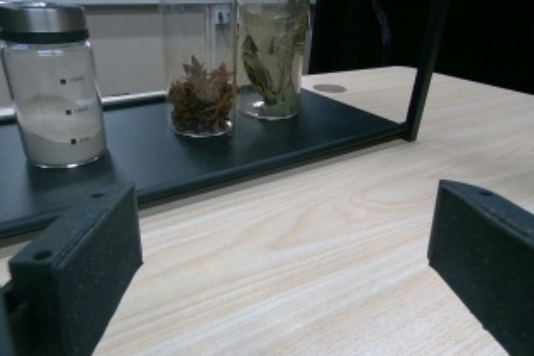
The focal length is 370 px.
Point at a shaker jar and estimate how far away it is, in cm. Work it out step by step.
Location: (43, 33)
Opposite edges: (36, 2), (68, 167)
Size in the image = sqrt((68 - 36)**2 + (167 - 2)**2) = 168 px
True size ~ 10.8 cm
Distance from the camera = focal length * true size / size in the image = 370 * 10.8 / 168 = 23.8 cm
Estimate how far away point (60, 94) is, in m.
0.243
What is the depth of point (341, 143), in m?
0.308
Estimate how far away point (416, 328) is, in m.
0.160
